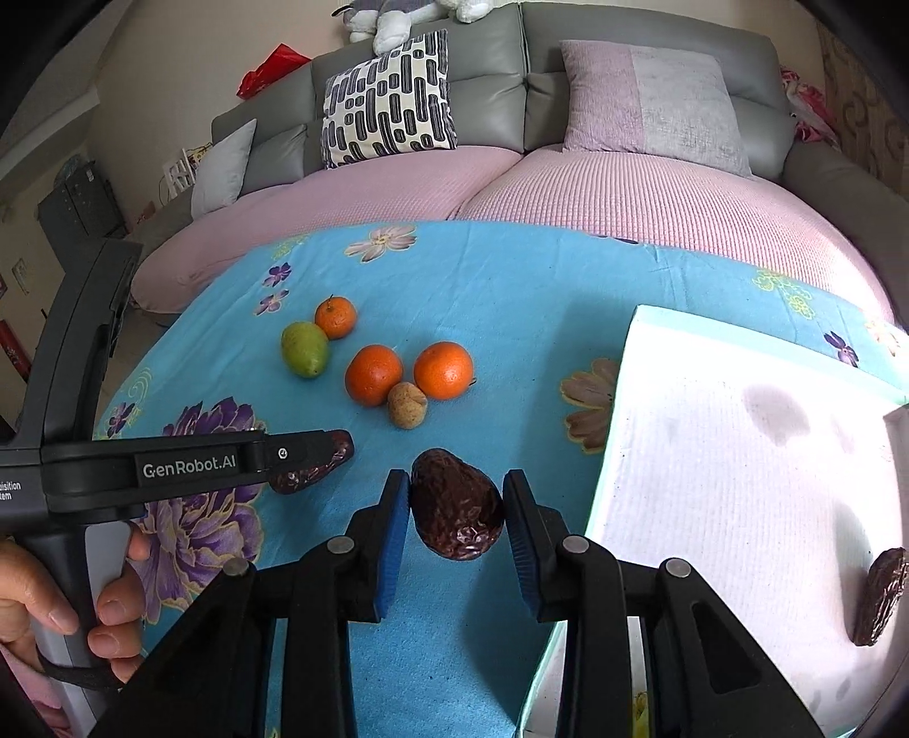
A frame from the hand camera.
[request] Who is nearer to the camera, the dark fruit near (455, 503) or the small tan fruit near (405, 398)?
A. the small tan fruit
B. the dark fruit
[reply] B
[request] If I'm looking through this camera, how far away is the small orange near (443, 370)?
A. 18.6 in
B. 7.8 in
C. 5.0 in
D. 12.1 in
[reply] B
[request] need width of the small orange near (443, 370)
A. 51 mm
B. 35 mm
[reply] B
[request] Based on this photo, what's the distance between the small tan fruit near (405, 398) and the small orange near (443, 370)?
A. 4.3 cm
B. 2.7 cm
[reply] B
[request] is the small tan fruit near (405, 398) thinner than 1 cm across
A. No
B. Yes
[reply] A
